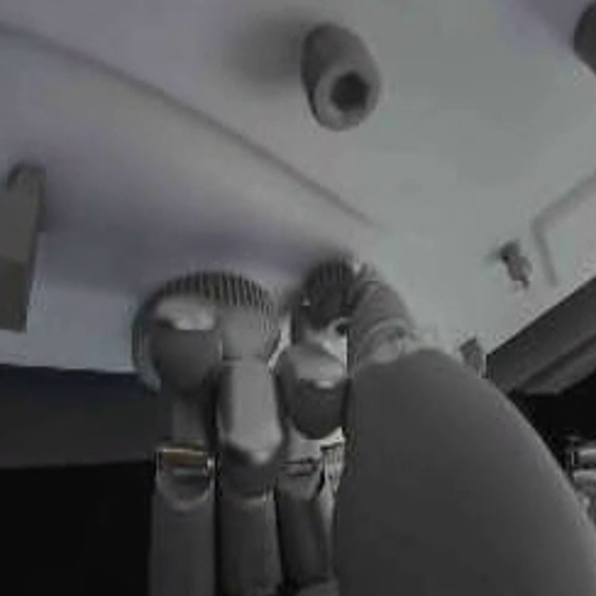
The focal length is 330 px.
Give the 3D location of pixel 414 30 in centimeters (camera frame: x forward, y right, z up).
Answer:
(6.0, 2.1, 4.7)

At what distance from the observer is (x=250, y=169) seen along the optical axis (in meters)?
0.093

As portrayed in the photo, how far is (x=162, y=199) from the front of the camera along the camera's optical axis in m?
0.091

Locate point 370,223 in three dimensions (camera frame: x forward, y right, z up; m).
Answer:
(0.121, 0.026, 0.023)

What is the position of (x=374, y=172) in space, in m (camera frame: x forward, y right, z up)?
(0.088, 0.020, 0.028)

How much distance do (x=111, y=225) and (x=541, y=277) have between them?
0.249m

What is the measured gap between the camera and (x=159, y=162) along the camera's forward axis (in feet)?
0.271

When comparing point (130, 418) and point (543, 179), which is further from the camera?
point (130, 418)

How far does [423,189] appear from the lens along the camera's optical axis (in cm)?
9.7

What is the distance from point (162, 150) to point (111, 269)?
0.040m

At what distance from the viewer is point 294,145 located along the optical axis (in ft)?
0.249

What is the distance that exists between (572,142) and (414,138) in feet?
0.283

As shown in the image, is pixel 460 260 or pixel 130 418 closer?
pixel 460 260

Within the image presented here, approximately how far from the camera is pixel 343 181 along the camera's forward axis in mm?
88

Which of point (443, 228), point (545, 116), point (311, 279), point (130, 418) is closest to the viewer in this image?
point (545, 116)

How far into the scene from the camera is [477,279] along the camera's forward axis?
0.174 meters

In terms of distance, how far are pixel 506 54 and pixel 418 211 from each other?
49mm

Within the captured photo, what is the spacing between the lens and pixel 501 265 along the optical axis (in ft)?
0.553

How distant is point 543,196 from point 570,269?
4.07 inches

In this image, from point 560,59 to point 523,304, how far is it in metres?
0.202

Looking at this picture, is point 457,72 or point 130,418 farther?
point 130,418

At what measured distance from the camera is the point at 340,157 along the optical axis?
0.082m

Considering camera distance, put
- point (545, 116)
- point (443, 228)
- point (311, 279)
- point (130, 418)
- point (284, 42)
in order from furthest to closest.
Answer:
point (130, 418) → point (311, 279) → point (443, 228) → point (545, 116) → point (284, 42)
